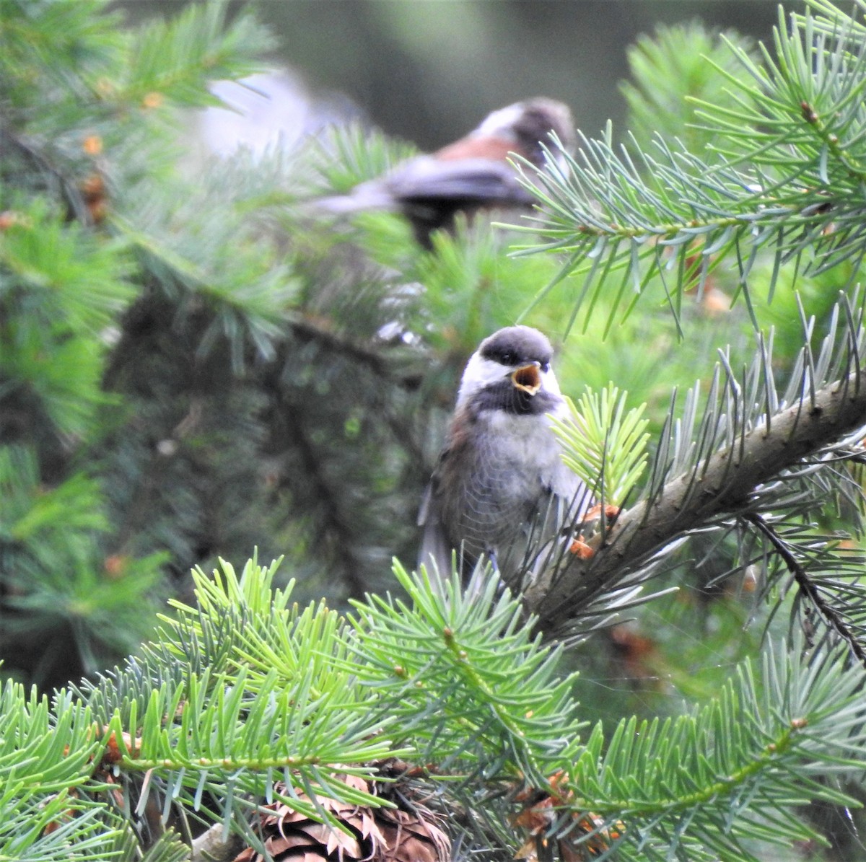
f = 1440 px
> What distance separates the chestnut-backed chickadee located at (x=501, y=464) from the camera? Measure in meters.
Its depth is about 0.413 m.
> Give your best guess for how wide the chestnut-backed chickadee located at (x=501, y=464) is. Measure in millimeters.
Maybe 40 mm.
